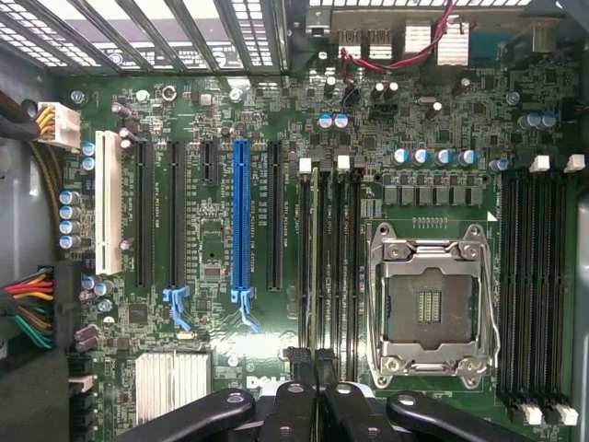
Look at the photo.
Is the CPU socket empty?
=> Yes, no processor in it.
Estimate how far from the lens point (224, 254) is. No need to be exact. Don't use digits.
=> Two hundred twenty-seven millimetres.
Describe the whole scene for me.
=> A top-down view into an open computer case with a green circuit board full of slots, capacitors and connectors. A silver-framed socket sits right of center, with long black slots on both sides of it, and white, black and blue expansion slots are on the left. Black gripper fingers reach in from the bottom edge, and bundles of colored wires run along the left side.
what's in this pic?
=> A black robot gripper reaching over the slots of a green motherboard inside an open computer case.
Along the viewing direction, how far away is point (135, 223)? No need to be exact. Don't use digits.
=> Two hundred twenty millimetres.
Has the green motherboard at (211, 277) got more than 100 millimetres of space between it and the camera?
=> Yes.
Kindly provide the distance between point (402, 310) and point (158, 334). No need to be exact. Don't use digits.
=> One hundred fifty-four millimetres.
